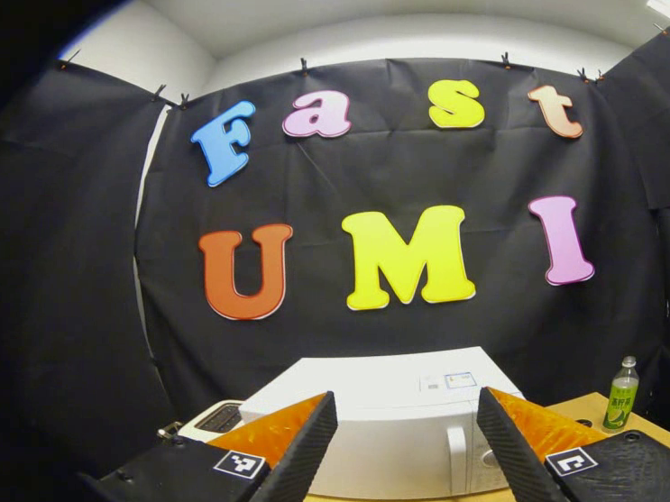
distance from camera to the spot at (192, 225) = 35 inches
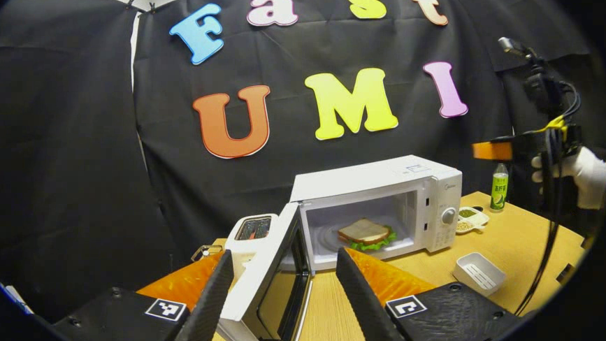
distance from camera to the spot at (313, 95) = 33 inches
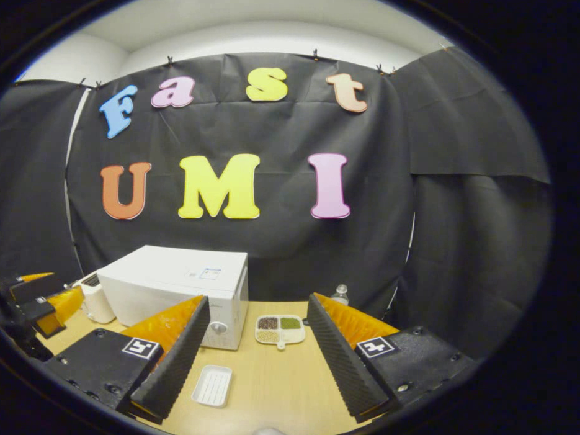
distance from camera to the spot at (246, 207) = 33 inches
